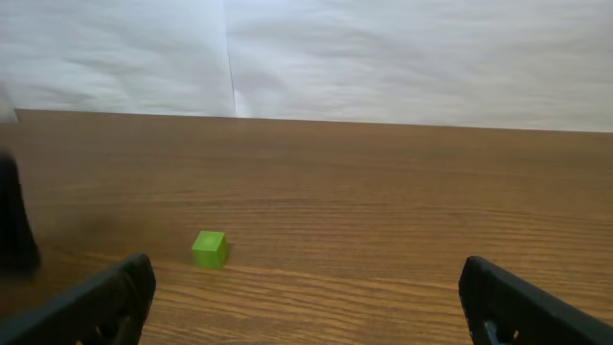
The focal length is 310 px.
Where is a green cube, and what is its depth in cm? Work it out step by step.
Position in the image: (209, 248)
Edge pixels: (191, 249), (227, 251)
Apparent size = sqrt((227 - 191)**2 + (251 - 249)**2) = 36 px
Real size ~ 3.5 cm
Distance = focal length * real size / apparent size = 310 * 3.5 / 36 = 30.1 cm
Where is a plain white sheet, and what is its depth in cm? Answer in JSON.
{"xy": [475, 62], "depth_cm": 55.3}
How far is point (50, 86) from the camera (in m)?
0.684
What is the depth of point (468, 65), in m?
0.556
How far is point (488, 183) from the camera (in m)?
0.444
